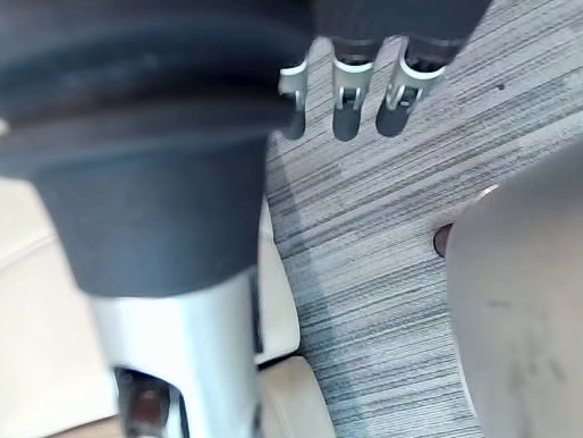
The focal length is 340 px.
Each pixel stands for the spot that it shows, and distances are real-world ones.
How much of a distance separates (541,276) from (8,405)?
551 mm

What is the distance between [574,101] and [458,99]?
0.521 feet

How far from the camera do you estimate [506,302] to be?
0.367ft

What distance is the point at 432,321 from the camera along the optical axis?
543 mm

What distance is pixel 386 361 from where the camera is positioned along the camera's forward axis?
1.848ft

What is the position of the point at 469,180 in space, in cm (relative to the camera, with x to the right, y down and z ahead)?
(28.6, -6.1, 55.1)

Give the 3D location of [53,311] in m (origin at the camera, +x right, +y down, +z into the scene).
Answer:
(-0.271, 0.106, 0.394)

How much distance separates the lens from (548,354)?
97 millimetres

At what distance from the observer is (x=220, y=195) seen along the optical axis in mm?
50

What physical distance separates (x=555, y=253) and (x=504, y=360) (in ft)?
0.135

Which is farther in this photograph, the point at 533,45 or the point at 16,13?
the point at 533,45

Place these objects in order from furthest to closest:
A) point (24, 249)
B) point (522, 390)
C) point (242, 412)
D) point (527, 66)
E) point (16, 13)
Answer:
point (527, 66) → point (24, 249) → point (522, 390) → point (242, 412) → point (16, 13)

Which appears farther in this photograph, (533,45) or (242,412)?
(533,45)

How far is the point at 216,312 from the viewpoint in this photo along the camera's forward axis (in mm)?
52

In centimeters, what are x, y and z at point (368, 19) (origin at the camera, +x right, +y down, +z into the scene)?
(1.5, -3.8, 6.5)

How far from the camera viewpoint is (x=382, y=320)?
0.576 m

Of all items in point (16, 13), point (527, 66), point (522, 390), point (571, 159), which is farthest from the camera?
point (527, 66)

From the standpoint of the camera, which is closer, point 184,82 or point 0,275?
point 184,82

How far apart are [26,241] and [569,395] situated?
54.4cm

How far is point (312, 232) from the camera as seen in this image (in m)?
0.663

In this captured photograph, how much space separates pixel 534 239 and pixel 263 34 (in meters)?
0.078

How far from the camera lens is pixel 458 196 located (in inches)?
21.83

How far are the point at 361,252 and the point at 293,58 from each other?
57.3 cm
